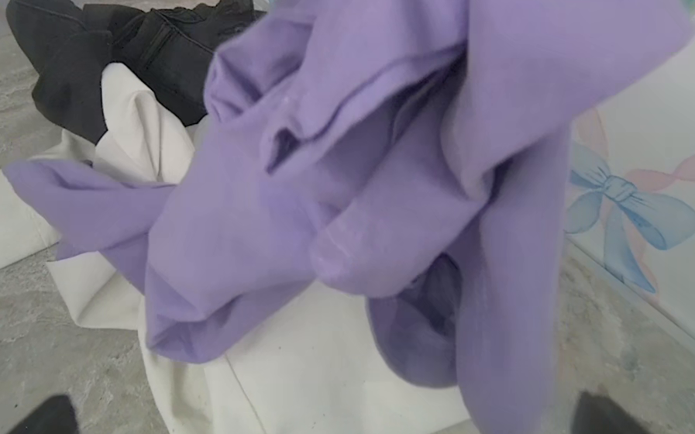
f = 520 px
What is the depth value of the surface at [67, 378]?
A. 1.699 m
B. 0.860 m
C. 0.435 m
D. 3.359 m
C.
Assess if the surface at [692, 105] is at a larger distance from the camera than the surface at [618, 307].
A. Yes
B. No
B.
Estimate the camera's range to the surface at [617, 331].
A. 0.267 m
B. 0.546 m
C. 1.117 m
B.
